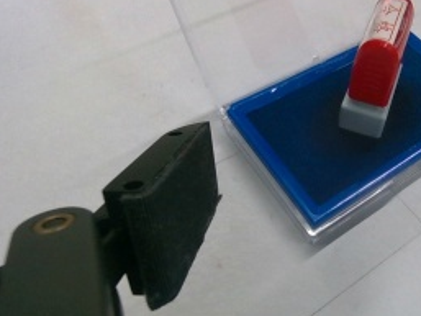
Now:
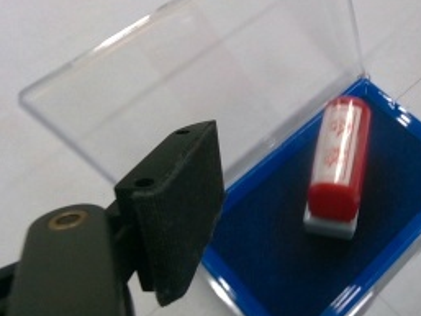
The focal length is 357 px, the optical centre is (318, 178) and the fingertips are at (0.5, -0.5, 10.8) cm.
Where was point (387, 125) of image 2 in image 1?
[420, 63]
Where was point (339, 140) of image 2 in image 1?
[387, 17]
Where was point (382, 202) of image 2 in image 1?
[409, 116]
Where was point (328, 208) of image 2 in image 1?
[368, 83]
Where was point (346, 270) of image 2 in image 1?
[371, 161]
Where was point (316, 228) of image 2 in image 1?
[351, 117]
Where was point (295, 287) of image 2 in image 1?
[324, 165]
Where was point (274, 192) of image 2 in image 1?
[314, 94]
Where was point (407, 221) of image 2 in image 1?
out of view
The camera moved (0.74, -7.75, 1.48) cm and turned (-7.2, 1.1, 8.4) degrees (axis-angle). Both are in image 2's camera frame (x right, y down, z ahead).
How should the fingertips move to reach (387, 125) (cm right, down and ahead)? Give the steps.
Same point in image 1: (420, 63)
Lens distortion: small
With the camera's turn undone = (420, 63) rotated by (7.2, -1.1, -8.4) degrees = (396, -2)
Shift in y = -2 − 125 = -127 px
Pixels from centre = -2 − 178 = -180 px
Depth = (focal length × move down − pixels from centre × move ahead) / shift = (357 × (-7.75) − (-180) × 1.48) / (-127) = (-2766.75 − (-266.4)) / (-127) = -2500.35 / (-127) = 19.7 cm
Right of the camera = (x − centre x) × depth / focal length = (387 − 318) × 19.7 / 357 = 3.8 cm
Down from the camera = (y − centre y) × depth / focal length = (125 − 178) × 19.7 / 357 = -2.9 cm
From the fingertips = (right, down, depth) − fingertips = (3.8, -2.9, 19.7) − (0.5, -0.5, 10.8) = (3.3, -2.4, 8.9) cm
Is that point where the fingertips would close? no
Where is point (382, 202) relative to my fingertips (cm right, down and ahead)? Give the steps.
Same point in image 1: (409, 116)
Lens distortion: small
With the camera's turn undone = (409, 116) rotated by (7.2, -1.1, -8.4) degrees = (391, 56)
Shift in y = 56 − 202 = -146 px
Pixels from centre = 56 − 178 = -122 px
Depth = (focal length × move down − pixels from centre × move ahead) / shift = (357 × (-7.75) − (-122) × 1.48) / (-146) = (-2766.75 − (-180.56)) / (-146) = -2586.19 / (-146) = 17.7 cm
Right of the camera = (x − centre x) × depth / focal length = (382 − 318) × 17.7 / 357 = 3.2 cm
Down from the camera = (y − centre y) × depth / focal length = (202 − 178) × 17.7 / 357 = 1.2 cm
From the fingertips = (right, down, depth) − fingertips = (3.2, 1.2, 17.7) − (0.5, -0.5, 10.8) = (2.7, 1.7, 6.9) cm
Is that point where the fingertips would close? no
